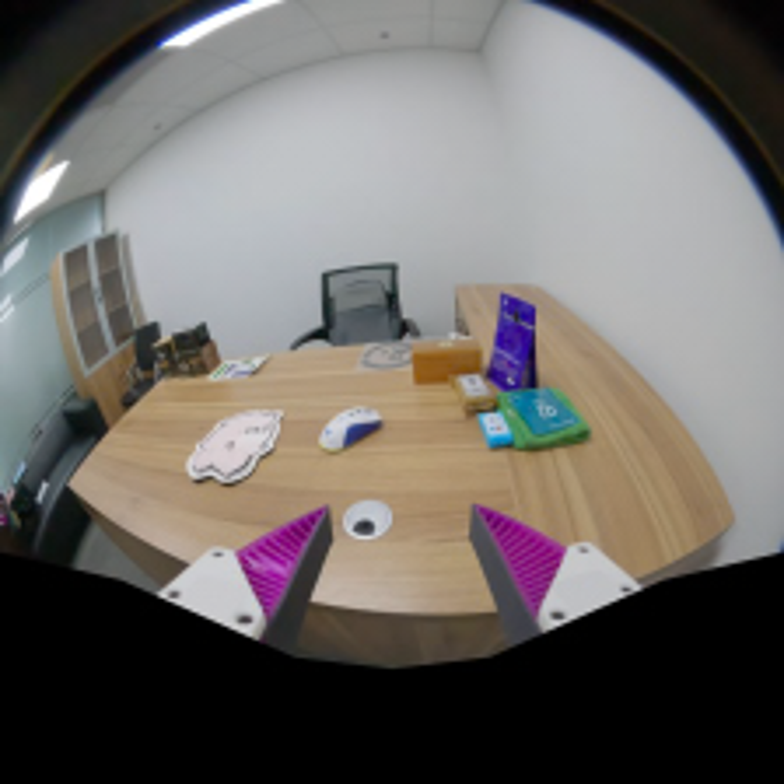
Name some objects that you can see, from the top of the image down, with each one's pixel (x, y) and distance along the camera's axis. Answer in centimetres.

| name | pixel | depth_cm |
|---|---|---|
| black office chair | [362, 302] | 152.6 |
| brown cardboard box | [432, 358] | 66.9 |
| brown cardboard box | [190, 362] | 92.0 |
| purple snack bag | [512, 365] | 59.4 |
| black office chair | [141, 376] | 229.6 |
| small yellow package | [474, 393] | 57.4 |
| white and blue computer mouse | [348, 428] | 56.4 |
| small blue box | [495, 428] | 49.8 |
| green package | [579, 432] | 45.4 |

